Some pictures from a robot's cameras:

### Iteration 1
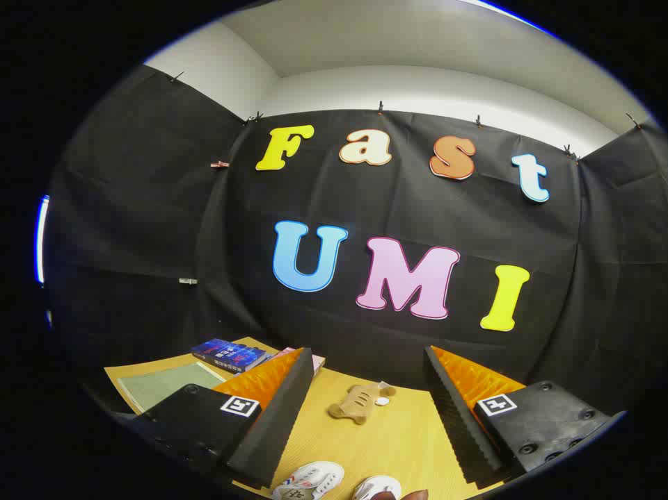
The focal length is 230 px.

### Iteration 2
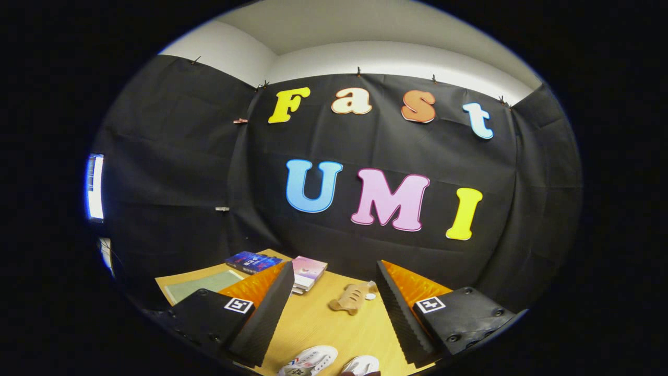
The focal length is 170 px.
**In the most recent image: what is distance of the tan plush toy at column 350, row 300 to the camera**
51.2 cm

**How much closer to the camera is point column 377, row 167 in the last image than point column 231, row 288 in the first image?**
30.3 cm

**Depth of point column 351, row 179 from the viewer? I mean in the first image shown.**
92.3 cm

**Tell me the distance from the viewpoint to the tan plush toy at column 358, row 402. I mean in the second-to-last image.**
49.8 cm

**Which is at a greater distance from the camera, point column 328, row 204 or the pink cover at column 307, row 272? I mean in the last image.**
point column 328, row 204

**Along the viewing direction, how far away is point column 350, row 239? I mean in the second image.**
86.2 cm

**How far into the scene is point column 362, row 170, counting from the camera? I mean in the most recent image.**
84.1 cm

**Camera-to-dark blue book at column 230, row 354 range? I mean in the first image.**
68.5 cm

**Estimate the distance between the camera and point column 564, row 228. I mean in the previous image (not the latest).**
58.1 cm

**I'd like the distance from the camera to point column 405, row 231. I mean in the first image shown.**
82.7 cm

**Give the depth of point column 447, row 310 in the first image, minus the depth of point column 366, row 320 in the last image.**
29.9 cm

